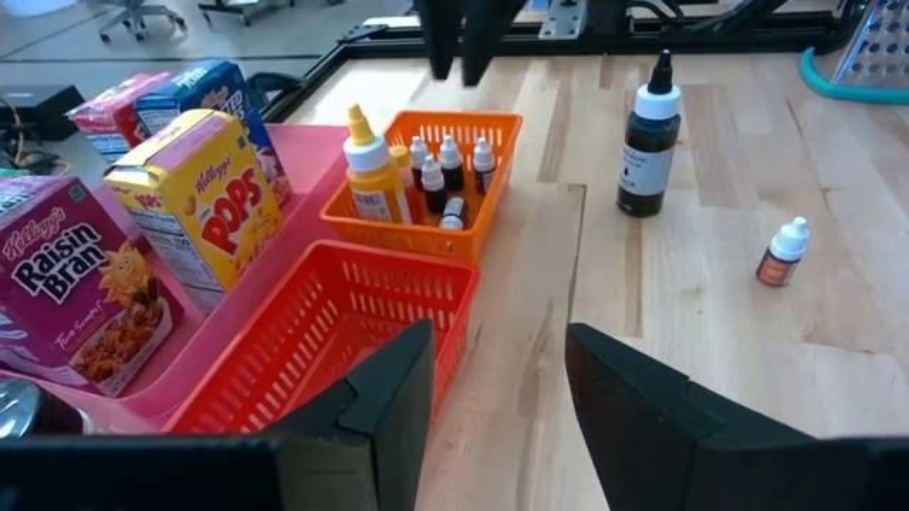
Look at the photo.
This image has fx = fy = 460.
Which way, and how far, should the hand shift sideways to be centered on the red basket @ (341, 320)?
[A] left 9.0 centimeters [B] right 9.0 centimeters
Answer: A
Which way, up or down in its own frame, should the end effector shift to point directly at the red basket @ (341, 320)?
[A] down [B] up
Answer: A
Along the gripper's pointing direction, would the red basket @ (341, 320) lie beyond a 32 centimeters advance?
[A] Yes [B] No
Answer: B
